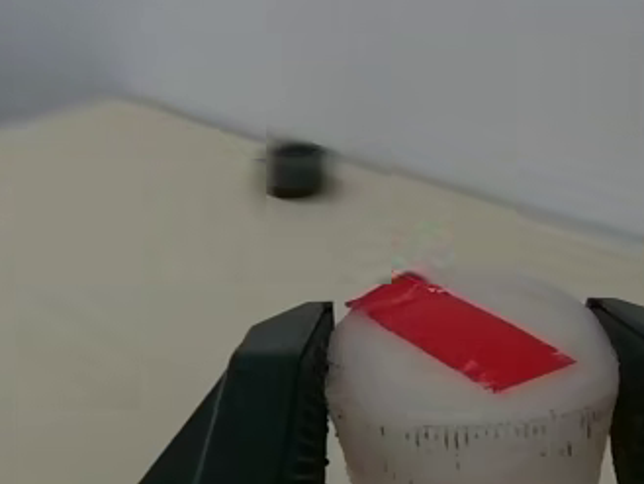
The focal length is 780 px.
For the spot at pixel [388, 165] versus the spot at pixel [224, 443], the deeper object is the spot at pixel [388, 165].
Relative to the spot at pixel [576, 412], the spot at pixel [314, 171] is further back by 58.6 centimeters.
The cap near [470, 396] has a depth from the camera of 8.1 centimeters.
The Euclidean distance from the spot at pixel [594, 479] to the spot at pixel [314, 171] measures 58.7 centimeters.
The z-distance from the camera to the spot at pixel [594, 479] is 8.6 centimeters.
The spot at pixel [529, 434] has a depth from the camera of 7.8 centimeters.
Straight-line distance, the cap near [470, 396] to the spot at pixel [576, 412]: 1.1 centimeters.
